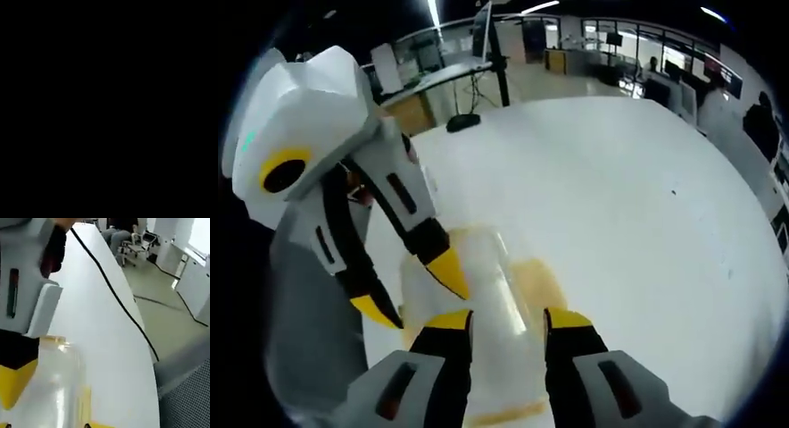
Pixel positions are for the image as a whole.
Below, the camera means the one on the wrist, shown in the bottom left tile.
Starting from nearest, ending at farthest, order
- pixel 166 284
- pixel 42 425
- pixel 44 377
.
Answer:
1. pixel 42 425
2. pixel 44 377
3. pixel 166 284

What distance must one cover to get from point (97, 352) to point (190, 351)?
0.174 meters

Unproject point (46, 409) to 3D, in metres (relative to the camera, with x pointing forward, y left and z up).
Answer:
(0.181, 0.074, -0.116)

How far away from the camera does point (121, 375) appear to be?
258mm

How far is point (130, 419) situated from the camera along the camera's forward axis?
207 millimetres

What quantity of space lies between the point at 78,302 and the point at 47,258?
0.958 feet

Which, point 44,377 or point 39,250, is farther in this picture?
point 44,377

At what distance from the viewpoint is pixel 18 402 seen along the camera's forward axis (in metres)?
0.174

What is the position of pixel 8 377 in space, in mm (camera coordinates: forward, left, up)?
(82, 59, -34)

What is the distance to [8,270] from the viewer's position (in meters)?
0.071

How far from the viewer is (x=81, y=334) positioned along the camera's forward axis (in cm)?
29.8

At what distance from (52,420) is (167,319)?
2045mm

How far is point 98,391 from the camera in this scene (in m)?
0.225

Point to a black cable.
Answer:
(116,296)

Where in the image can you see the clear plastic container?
(49, 416)

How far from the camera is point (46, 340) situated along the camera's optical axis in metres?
0.265

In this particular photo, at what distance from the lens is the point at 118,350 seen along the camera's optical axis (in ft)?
0.974

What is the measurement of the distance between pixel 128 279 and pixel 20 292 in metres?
2.534

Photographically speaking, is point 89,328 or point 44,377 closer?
point 44,377
